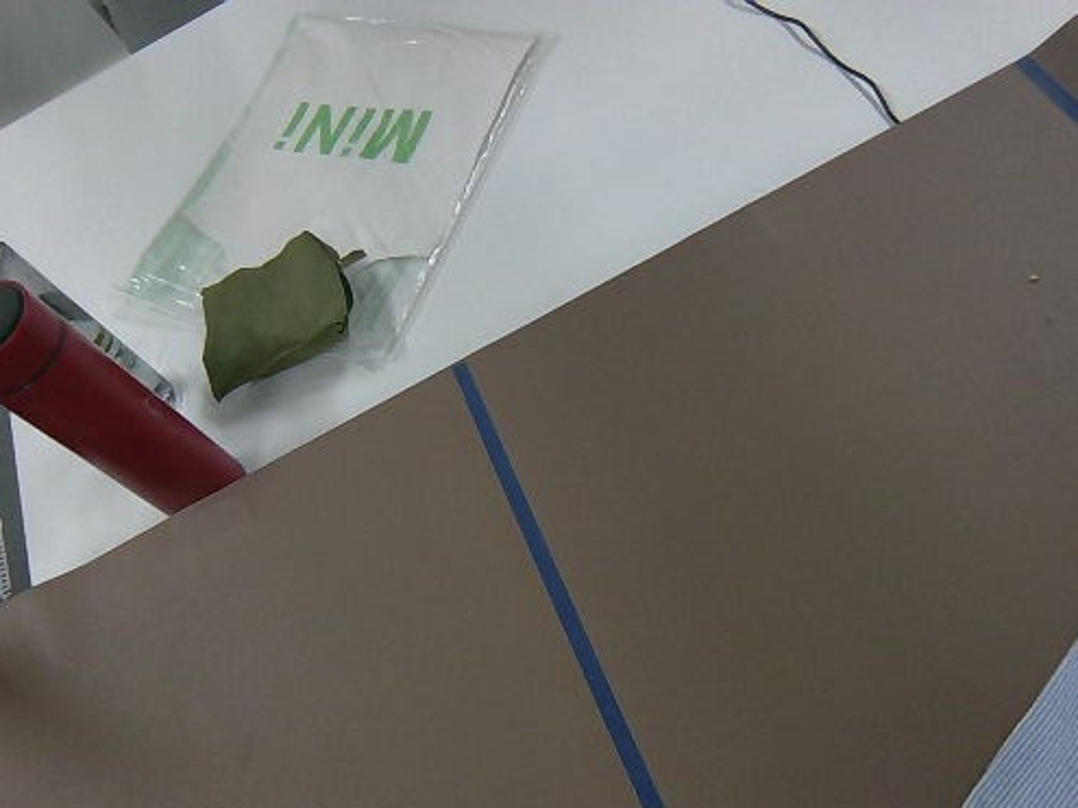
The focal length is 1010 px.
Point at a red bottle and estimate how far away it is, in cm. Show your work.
Location: (59, 404)
Edges: (56, 441), (117, 364)
Span in the image = √((117 - 56)² + (441 - 364)²) = 98 px
Physical span ≈ 6.1 cm
Distance = focal length · physical span / span in the image = 1010 · 6.1 / 98 = 62.9 cm
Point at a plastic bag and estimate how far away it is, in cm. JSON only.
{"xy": [345, 162], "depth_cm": 91.0}
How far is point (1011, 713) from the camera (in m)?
0.47
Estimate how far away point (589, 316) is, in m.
0.63
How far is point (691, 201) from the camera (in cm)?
78.7
